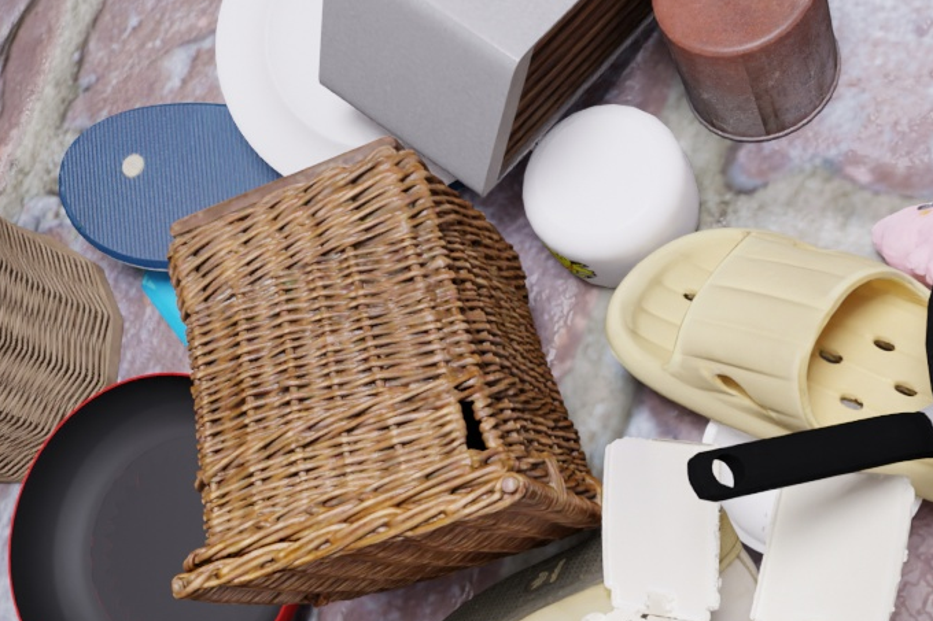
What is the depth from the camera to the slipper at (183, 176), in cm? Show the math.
Opposite edges: (75, 230), (227, 106)
True size across the view: about 13.0 cm
Apparent size = sqrt((227 - 75)^2 + (230 - 106)^2) = 196 px
Focal length: about 1260 px
Distance from the camera = focal length * true size / apparent size = 1260 * 13.0 / 196 = 83.6 cm
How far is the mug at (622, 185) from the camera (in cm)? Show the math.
Opposite edges: (539, 239), (677, 140)
True size across the view: about 9.9 cm
Apparent size = sqrt((677 - 539)^2 + (239 - 140)^2) = 170 px
Distance from the camera = focal length * true size / apparent size = 1260 * 9.9 / 170 = 73.4 cm
